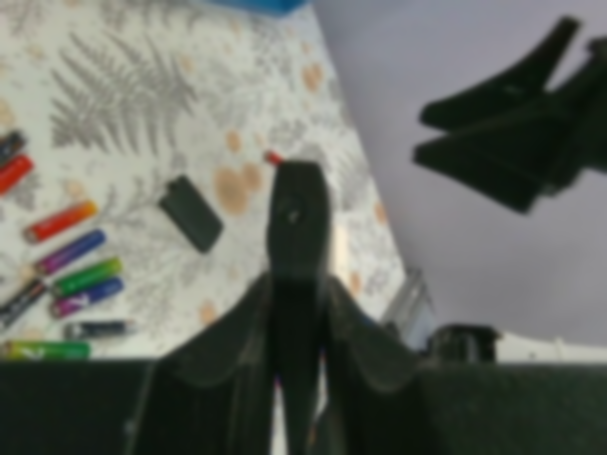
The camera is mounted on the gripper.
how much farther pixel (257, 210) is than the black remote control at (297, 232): 34 centimeters
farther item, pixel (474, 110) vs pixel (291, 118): Pixel (291, 118)
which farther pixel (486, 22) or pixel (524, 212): Pixel (486, 22)
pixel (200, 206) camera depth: 36 centimeters
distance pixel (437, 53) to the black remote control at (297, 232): 69 centimeters
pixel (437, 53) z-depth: 69 centimeters
